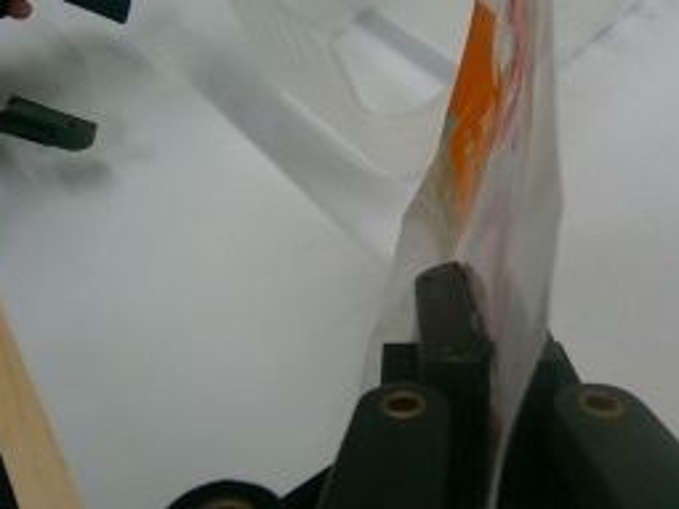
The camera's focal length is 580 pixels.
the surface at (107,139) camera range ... 358 millimetres
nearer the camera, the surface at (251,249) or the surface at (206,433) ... the surface at (206,433)
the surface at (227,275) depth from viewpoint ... 288 millimetres
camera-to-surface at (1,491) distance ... 303 millimetres
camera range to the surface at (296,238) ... 289 millimetres
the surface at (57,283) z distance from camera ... 310 millimetres
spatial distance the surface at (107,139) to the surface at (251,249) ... 129 millimetres
